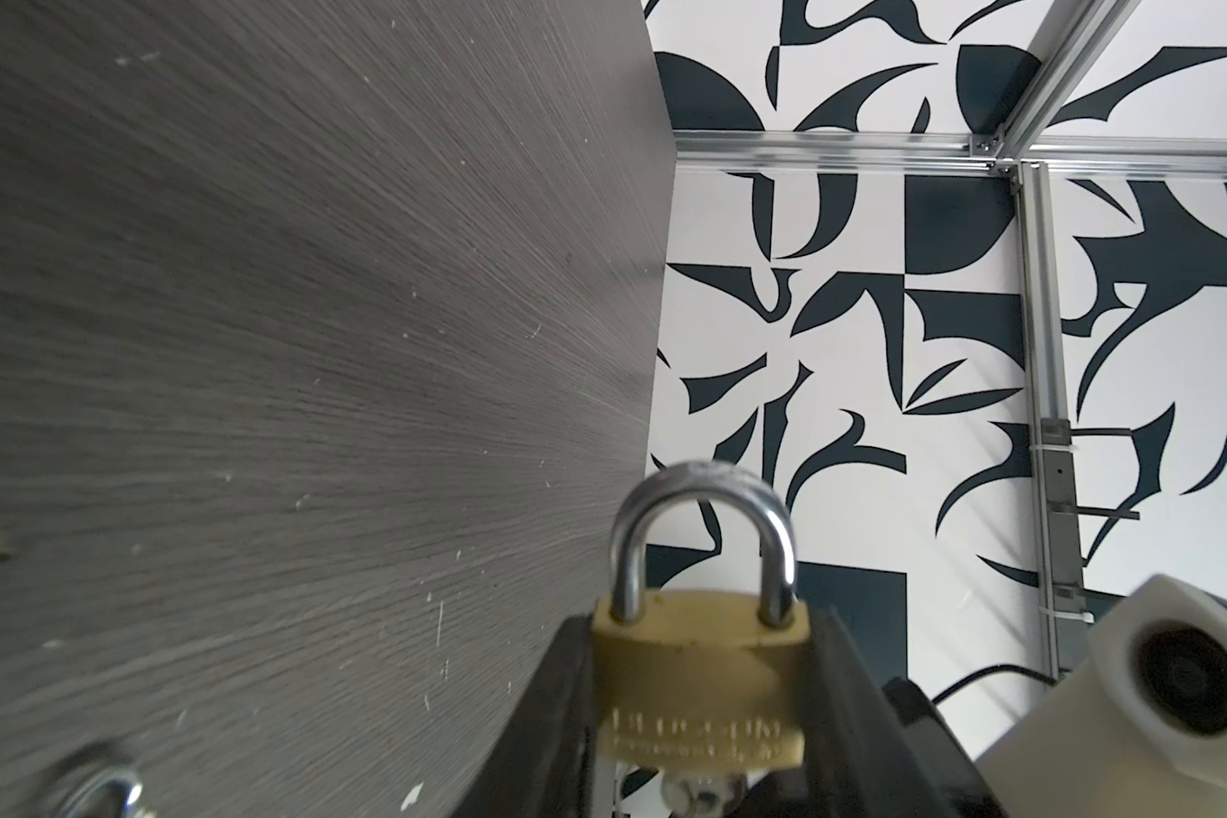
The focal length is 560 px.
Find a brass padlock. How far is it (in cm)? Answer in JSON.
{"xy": [699, 654], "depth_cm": 8.5}
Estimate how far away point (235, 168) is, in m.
0.132
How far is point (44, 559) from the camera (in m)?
0.100
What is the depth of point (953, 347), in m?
0.667
